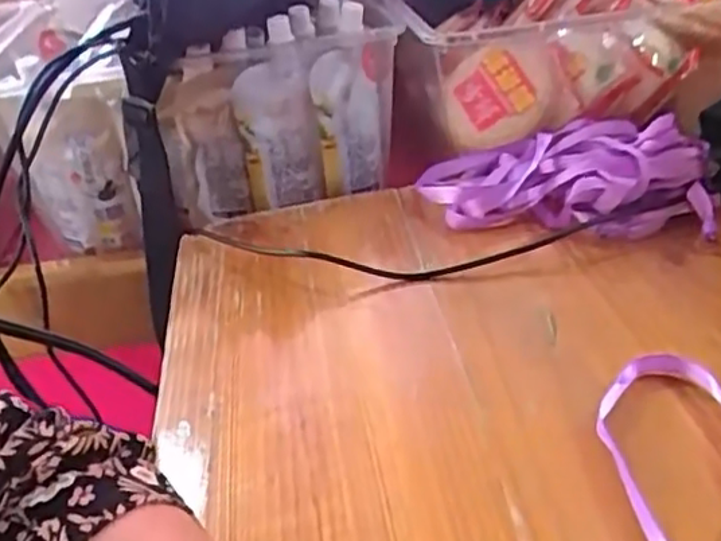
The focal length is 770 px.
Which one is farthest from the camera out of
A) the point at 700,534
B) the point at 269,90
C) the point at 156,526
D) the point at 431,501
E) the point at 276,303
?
the point at 269,90

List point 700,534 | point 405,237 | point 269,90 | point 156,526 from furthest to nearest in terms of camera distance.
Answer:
point 269,90
point 405,237
point 700,534
point 156,526

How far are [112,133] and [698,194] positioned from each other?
0.376m

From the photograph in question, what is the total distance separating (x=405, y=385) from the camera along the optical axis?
345mm

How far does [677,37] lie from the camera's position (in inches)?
22.95

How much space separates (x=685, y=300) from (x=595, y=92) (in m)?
0.228

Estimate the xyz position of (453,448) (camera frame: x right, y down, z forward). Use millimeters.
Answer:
(37, 71, 306)

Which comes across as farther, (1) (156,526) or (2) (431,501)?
(2) (431,501)

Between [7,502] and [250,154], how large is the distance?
37.2 centimetres

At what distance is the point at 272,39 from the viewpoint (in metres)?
0.526

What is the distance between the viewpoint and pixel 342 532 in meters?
0.281

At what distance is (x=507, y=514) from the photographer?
10.90 inches

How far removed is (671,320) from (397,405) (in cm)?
14.6

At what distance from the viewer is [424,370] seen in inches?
13.87

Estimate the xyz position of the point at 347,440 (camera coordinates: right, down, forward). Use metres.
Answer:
(-0.005, 0.071, 0.320)

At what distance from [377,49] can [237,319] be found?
254 millimetres

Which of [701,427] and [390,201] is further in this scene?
[390,201]

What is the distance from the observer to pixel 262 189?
0.575 meters

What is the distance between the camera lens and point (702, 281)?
0.395 metres

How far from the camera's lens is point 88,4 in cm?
72.4

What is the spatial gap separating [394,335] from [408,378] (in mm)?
38

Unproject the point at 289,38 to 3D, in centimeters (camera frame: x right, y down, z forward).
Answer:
(-4.9, -16.0, 53.1)

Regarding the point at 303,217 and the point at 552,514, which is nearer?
the point at 552,514
